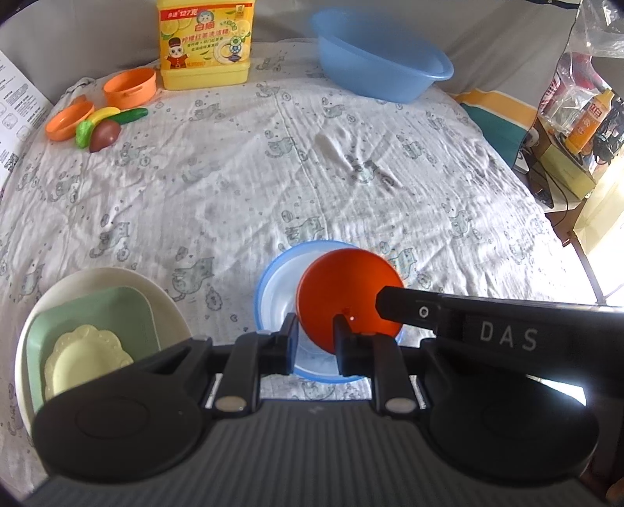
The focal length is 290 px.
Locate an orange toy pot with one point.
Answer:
(130, 88)

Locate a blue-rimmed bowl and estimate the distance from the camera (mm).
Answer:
(260, 300), 189 mm

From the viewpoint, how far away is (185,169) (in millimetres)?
291

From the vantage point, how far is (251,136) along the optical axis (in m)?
0.338

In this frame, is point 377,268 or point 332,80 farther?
point 332,80

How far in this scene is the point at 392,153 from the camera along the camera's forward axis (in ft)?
1.211

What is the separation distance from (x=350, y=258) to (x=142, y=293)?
0.160 meters

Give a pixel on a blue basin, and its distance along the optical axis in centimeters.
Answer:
(382,66), 35.5 centimeters

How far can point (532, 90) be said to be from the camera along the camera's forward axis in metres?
0.418

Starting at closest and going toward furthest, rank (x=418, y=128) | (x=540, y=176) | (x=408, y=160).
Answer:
(x=408, y=160)
(x=418, y=128)
(x=540, y=176)

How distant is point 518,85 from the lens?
1.464ft

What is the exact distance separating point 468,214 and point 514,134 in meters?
0.350

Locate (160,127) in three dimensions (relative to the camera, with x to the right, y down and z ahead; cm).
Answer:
(-20.6, -16.4, 32.2)

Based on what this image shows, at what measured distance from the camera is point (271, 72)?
1.434ft

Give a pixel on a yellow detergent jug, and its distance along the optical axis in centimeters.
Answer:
[205, 42], 32.5 centimeters

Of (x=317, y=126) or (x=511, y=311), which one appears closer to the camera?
(x=511, y=311)

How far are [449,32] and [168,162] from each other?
646mm

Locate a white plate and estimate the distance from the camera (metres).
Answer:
(163, 296), 0.196 metres

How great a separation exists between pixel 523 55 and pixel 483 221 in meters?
0.496

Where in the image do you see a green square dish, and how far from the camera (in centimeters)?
(90, 312), 18.2 centimeters

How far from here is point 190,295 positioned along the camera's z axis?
221mm

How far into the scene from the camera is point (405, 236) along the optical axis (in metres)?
0.293

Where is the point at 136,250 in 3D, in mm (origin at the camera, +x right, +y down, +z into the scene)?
(-164, 0, 231)
